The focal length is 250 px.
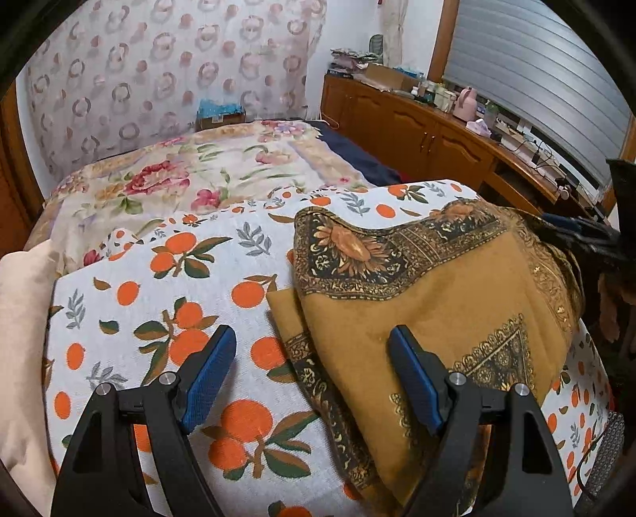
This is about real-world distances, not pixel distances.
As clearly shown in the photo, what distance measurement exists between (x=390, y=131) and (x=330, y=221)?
1.538 meters

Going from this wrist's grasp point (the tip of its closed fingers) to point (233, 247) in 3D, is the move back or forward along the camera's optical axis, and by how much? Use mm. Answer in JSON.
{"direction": "forward", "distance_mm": 46}

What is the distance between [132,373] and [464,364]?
0.189 m

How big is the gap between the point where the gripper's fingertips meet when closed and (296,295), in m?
0.022

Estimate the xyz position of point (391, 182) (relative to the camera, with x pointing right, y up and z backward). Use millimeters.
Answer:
(292, 310, -833)

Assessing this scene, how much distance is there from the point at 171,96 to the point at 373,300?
1.888 m

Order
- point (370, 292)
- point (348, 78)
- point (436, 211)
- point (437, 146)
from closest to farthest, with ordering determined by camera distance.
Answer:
point (370, 292) → point (436, 211) → point (437, 146) → point (348, 78)

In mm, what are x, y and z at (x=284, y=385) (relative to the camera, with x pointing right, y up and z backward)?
(-15, -64, -121)

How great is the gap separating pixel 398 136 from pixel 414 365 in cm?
158.1

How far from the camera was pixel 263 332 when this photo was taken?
139 mm

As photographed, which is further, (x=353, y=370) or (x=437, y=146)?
(x=437, y=146)

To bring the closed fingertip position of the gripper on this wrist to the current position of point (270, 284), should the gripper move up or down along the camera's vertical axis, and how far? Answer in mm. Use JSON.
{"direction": "up", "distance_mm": 23}

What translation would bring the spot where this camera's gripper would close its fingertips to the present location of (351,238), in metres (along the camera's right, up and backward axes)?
(0.025, 0.053, -0.024)

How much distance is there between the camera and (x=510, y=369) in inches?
3.78

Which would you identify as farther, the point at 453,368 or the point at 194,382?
the point at 453,368

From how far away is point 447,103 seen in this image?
1.124m

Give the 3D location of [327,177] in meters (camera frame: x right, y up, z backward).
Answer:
(0.055, 0.308, -0.808)

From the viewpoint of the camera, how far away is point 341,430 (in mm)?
96

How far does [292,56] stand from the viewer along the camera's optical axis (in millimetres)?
1341

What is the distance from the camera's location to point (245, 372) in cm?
12.3

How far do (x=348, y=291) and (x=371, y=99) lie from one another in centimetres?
172.6

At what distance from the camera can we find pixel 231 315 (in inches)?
5.64

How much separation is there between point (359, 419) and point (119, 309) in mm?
165

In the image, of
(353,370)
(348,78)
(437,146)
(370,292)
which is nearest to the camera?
(353,370)

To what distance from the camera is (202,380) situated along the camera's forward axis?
0.076m

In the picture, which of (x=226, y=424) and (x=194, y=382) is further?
(x=226, y=424)

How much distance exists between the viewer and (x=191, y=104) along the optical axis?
51.79 inches
